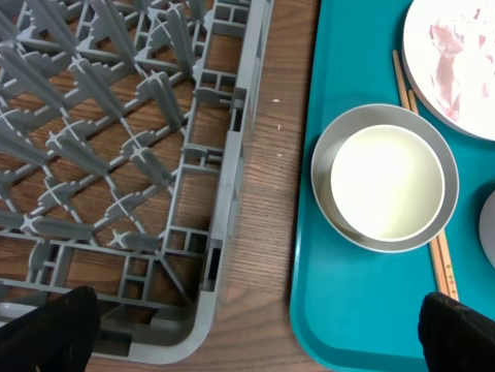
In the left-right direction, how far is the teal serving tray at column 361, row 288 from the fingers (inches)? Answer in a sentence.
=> Measured left/right from the fingertips, the teal serving tray sits 3.5 in to the right.
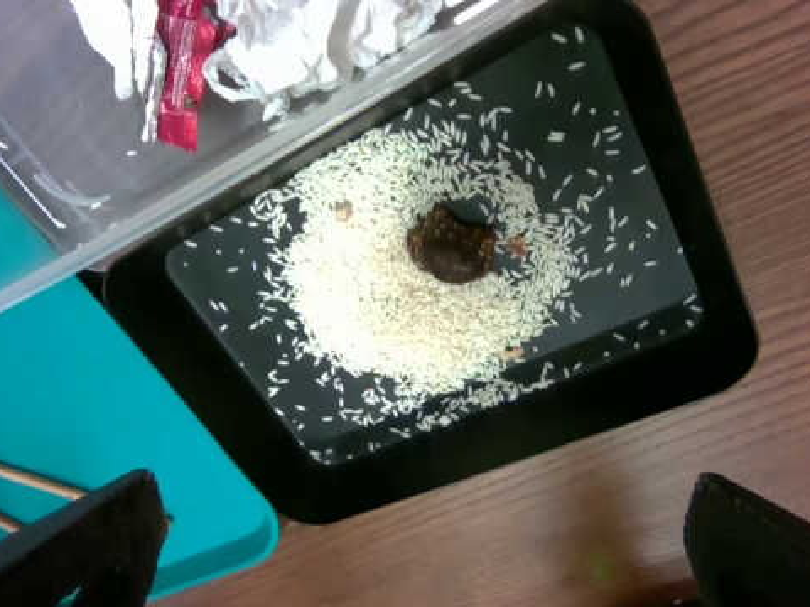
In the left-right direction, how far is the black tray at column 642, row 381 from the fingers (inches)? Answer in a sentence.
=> Measured left/right from the fingertips, the black tray at column 642, row 381 sits 4.5 in to the right.
